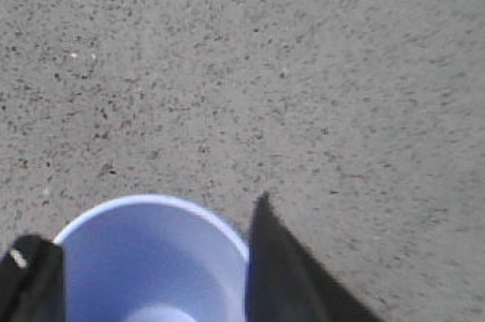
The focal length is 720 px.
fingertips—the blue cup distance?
Looks like 0.184 meters.
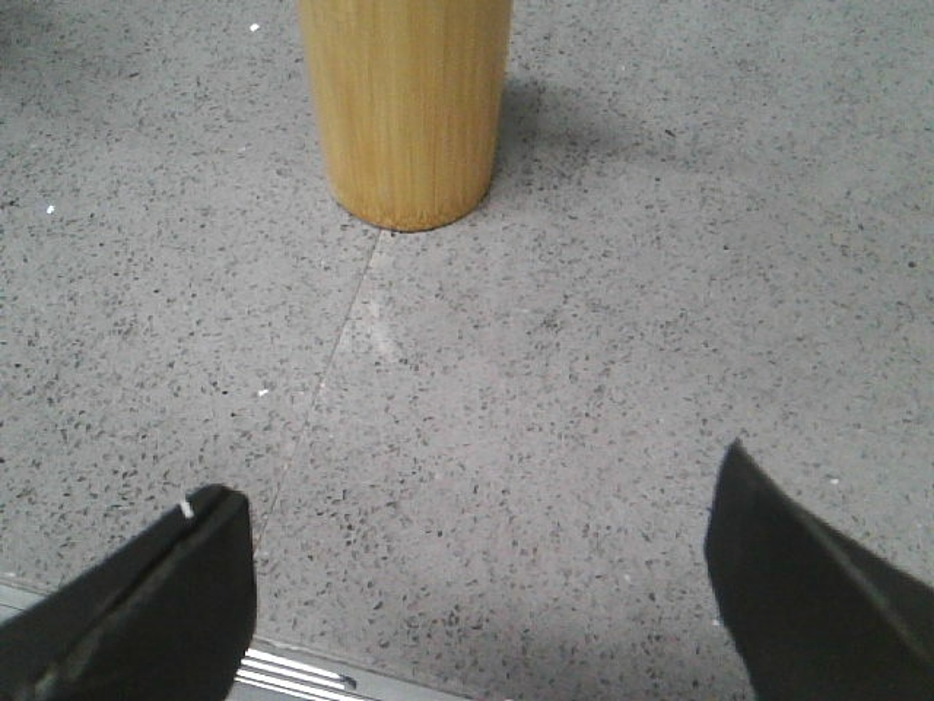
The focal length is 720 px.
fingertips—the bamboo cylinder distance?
Looks like 0.187 meters.
